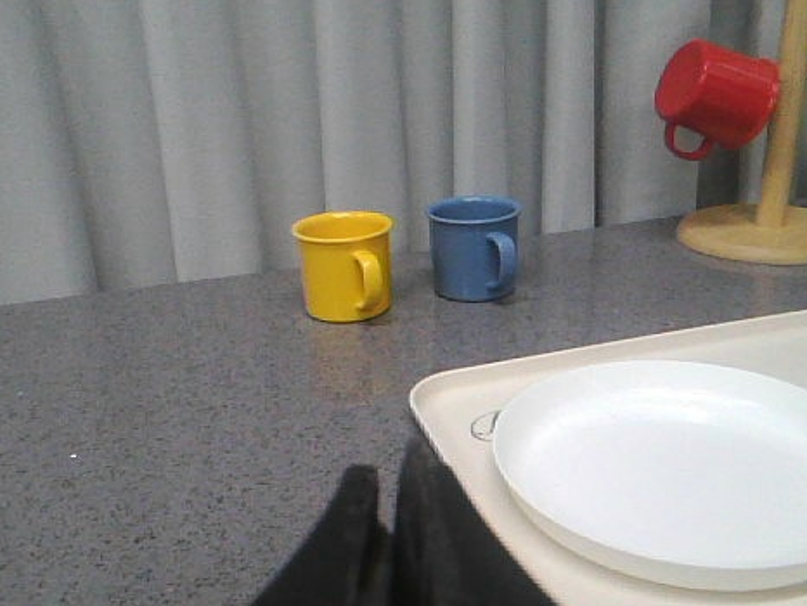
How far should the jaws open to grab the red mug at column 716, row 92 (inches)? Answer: Roughly 3.7 inches.
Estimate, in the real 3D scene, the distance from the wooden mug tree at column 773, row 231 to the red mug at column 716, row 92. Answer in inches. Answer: Roughly 6.0 inches.
